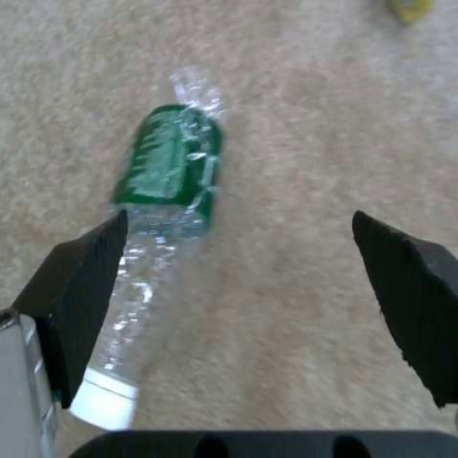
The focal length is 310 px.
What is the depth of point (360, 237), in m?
0.12
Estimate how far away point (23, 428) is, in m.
0.06
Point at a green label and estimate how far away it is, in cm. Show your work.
Location: (170, 166)
Opposite edges: (132, 150), (219, 168)
Size in pixels = √((219 − 132)² + (168 − 150)²) = 89 px
True size ≈ 6.1 cm
Depth = focal length × true size / size in pixels = 310 × 6.1 / 89 = 21.2 cm
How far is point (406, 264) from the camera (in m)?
0.10
